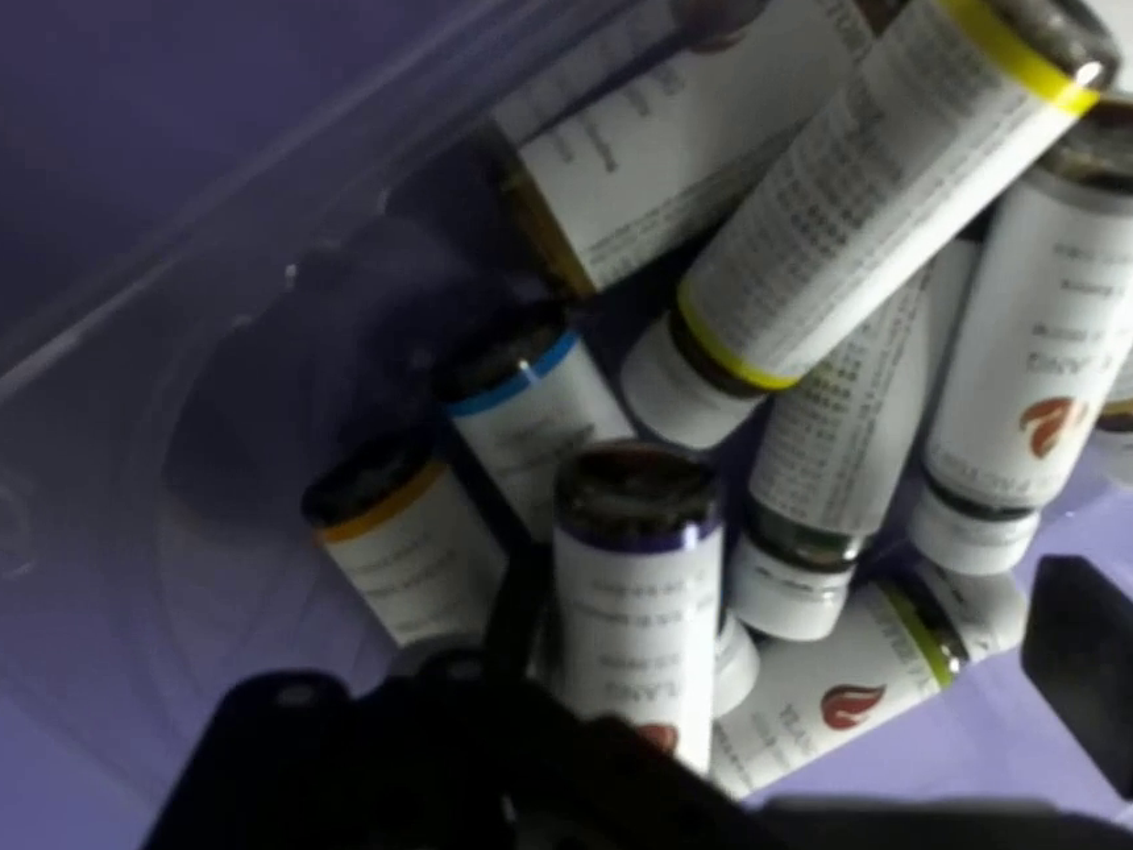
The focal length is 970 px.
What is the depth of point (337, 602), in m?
0.179
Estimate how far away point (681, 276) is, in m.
0.154
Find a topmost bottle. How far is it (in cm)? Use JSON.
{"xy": [980, 77], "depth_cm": 10.7}
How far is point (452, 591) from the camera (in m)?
0.154
